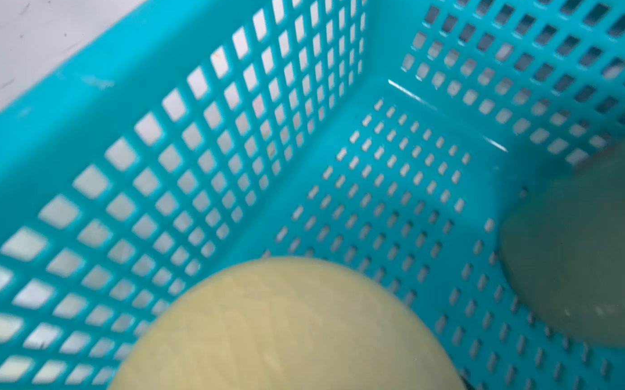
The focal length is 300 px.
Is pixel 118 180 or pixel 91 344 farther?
pixel 91 344

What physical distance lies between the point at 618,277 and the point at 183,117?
163 mm

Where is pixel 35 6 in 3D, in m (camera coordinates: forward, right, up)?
(0.212, -0.217, 0.138)

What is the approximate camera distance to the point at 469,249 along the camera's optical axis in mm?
180

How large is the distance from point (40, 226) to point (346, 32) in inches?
6.01

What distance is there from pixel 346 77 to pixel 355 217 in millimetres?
79

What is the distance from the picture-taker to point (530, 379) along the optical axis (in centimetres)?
16.1

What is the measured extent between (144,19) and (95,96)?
2.5 centimetres

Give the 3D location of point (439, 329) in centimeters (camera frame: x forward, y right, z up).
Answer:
(16.6, 6.4, -6.5)

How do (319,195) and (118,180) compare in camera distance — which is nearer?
(118,180)

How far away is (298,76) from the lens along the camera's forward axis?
0.464 feet

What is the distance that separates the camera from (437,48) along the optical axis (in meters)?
0.192

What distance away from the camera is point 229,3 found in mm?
88

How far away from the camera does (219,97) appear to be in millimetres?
103

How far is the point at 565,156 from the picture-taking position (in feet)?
0.627

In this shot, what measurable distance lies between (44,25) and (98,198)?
0.739 ft

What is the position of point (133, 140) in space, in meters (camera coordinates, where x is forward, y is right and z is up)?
(0.080, -0.051, 0.014)

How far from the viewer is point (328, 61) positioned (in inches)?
6.27

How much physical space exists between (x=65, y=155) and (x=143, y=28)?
0.121 feet

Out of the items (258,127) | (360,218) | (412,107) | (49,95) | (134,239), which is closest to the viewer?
(49,95)

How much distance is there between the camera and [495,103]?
192 mm

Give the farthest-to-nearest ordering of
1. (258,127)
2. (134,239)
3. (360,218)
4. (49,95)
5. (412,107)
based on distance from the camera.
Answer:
(412,107)
(360,218)
(258,127)
(134,239)
(49,95)

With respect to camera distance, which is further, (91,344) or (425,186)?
(425,186)
